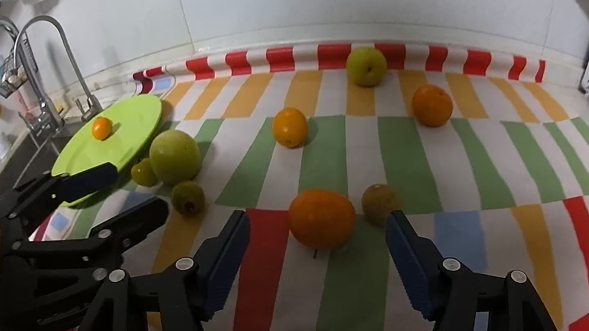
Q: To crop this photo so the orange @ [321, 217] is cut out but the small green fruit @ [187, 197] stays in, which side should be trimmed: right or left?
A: Right
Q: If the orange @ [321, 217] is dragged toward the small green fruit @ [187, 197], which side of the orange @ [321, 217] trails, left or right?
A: Right
